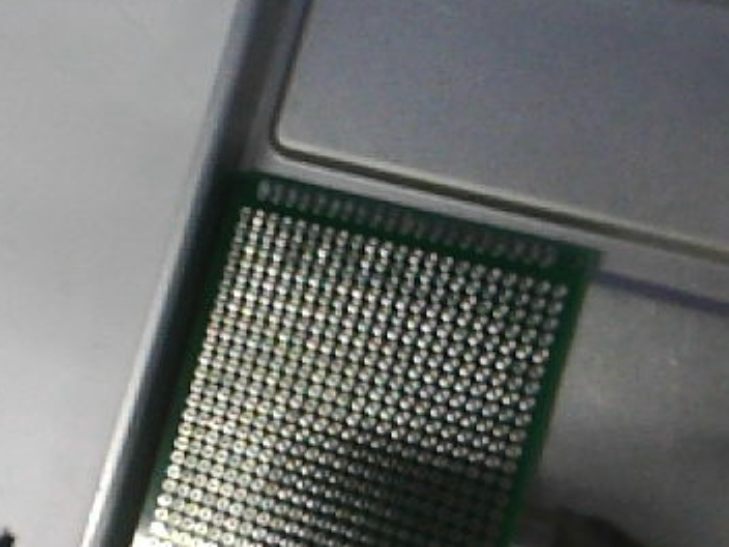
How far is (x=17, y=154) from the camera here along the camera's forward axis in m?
0.192

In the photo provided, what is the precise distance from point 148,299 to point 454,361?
0.058 meters

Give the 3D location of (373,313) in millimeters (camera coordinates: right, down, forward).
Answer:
(1, 7, 167)

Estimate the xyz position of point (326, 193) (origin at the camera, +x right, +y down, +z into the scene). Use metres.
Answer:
(-0.007, -0.013, 0.173)

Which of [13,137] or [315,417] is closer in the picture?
[315,417]

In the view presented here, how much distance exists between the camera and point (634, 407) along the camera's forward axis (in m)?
0.159

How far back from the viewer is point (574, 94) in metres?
0.167

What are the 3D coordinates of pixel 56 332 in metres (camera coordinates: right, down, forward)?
(-0.057, 0.011, 0.186)

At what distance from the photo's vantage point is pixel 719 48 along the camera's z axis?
163 mm

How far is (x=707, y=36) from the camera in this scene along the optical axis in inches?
6.44

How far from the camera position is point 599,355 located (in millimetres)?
161

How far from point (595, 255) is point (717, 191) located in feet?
0.064

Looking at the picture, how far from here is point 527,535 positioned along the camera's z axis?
15.9 cm

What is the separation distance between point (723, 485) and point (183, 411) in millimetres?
86

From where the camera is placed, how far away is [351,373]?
167mm

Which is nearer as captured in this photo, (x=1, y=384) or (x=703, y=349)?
(x=703, y=349)

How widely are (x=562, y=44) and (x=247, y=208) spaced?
5.7 cm

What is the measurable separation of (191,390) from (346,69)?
0.201ft

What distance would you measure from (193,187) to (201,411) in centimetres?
3.8

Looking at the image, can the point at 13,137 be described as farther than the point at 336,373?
Yes

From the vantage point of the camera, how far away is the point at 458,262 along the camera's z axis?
0.544 feet
